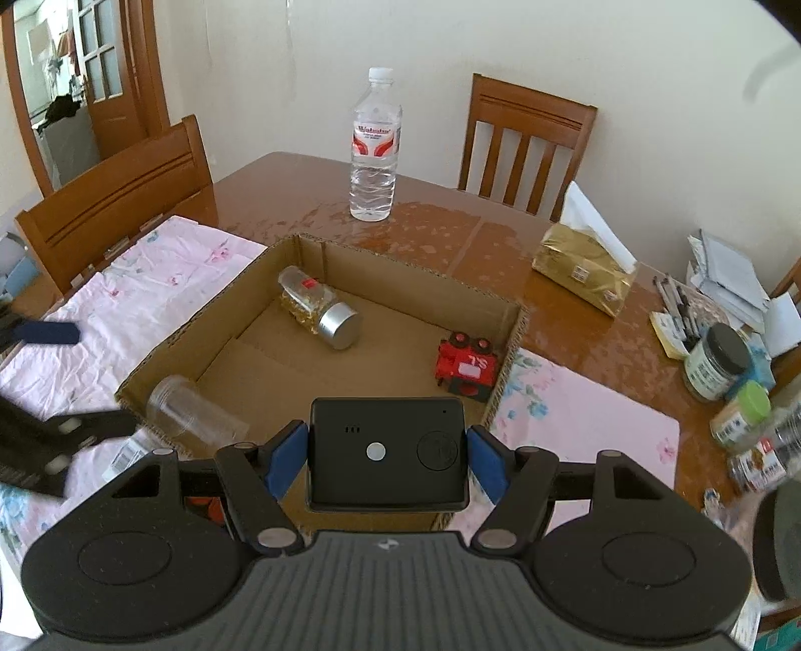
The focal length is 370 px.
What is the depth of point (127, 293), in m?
0.404
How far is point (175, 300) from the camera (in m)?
0.395
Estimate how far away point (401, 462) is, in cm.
12.5
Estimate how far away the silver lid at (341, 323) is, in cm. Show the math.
Physical size ≈ 3.5 cm
Edges: (326, 340), (354, 311)
Apparent size = √((354 − 326)² + (340 − 311)²) = 40 px
Distance = focal length × physical size ÷ apparent size = 370 × 3.5 ÷ 40 = 32.4 cm
